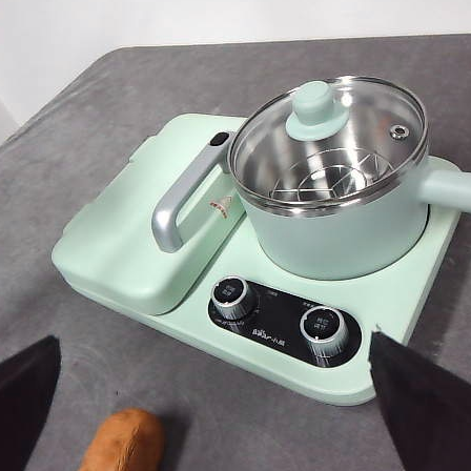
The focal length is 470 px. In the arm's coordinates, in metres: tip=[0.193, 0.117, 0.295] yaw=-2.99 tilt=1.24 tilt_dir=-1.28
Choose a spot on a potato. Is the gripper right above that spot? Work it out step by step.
Potato: pixel (120, 448)
Where the gripper would land: below the image
Gap right in the image ≈ -0.161 m
Gap up in the image ≈ 0.090 m
Image right, in the arm's axes = (cos(yaw), sin(yaw)) = (cos(-2.99), sin(-2.99)) = (-0.989, -0.151)
Image up, in the arm's axes = (-sin(yaw), cos(yaw)) = (0.151, -0.989)
Move = gap right · image right + gap up · image up = -0.161 · (-0.989, -0.151) + 0.090 · (0.151, -0.989) = (0.173, -0.065) m
New position = tip + move = (0.193, 0.117) + (0.173, -0.065) = (0.366, 0.052) m
Distance to move = √(0.173² + (-0.065)²) = 0.185 m
Lined up (within 0.02 m)? 0.185 ≥ 0.02, so no
